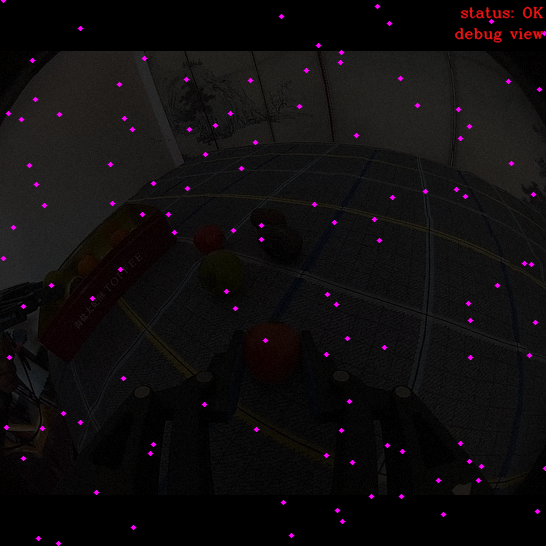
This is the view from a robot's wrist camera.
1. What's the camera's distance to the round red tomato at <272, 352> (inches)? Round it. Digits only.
4
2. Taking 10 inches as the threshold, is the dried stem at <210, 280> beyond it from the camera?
no
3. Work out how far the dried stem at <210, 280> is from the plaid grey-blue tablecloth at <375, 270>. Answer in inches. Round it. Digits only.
5
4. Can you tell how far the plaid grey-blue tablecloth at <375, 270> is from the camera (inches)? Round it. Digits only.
6
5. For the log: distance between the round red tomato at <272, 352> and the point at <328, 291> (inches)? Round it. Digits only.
3
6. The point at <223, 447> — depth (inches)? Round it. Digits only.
4
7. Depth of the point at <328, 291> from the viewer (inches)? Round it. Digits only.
6
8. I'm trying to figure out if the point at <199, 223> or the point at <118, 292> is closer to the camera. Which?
point at <118, 292>
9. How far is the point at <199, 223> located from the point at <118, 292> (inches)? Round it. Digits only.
6
